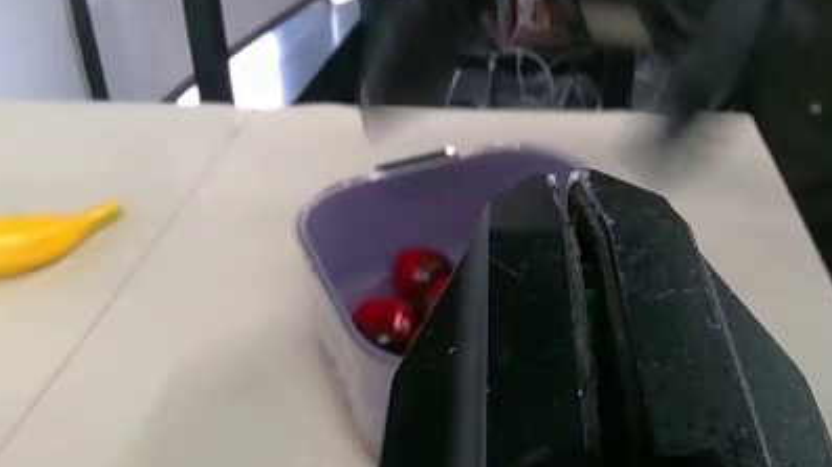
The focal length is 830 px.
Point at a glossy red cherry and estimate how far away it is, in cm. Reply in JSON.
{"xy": [418, 264], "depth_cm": 40.6}
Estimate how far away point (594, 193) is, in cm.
8.3
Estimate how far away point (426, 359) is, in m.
0.066
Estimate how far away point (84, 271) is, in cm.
47.1
